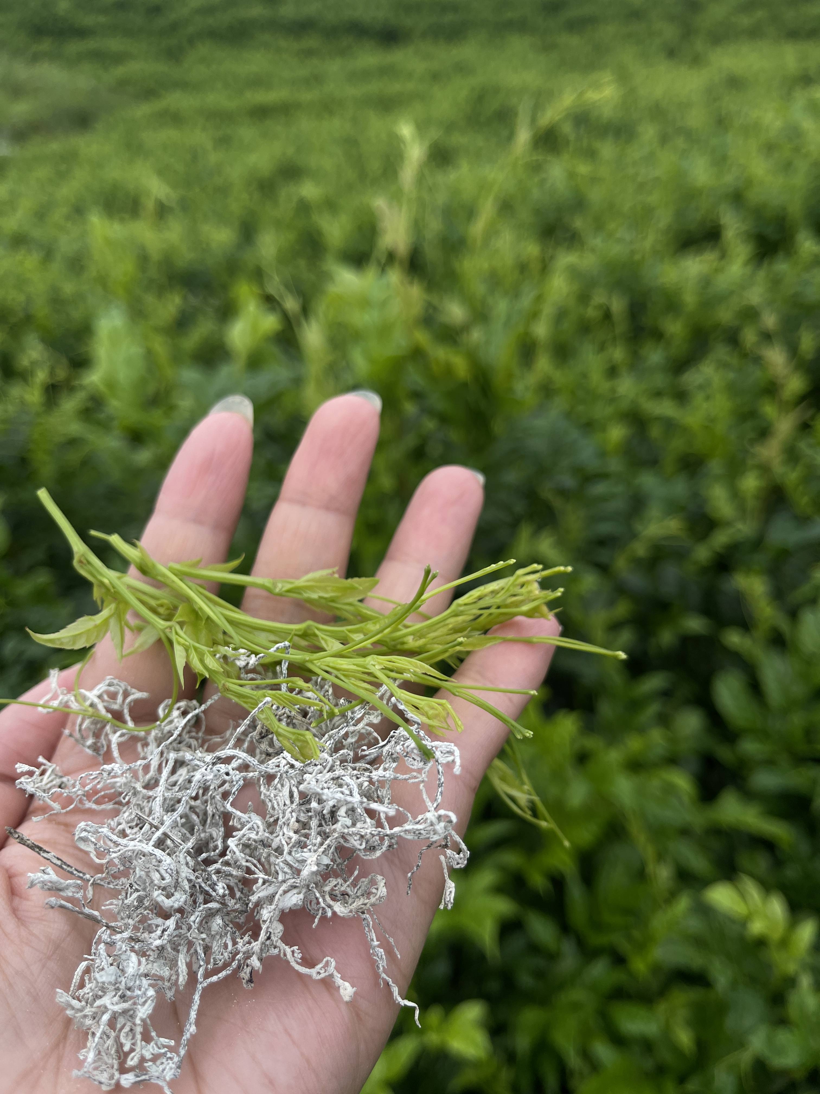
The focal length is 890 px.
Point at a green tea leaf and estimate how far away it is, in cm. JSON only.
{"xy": [80, 631], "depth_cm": 17.4}
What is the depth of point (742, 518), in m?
0.252
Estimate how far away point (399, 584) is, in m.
0.217
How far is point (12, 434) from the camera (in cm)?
23.0
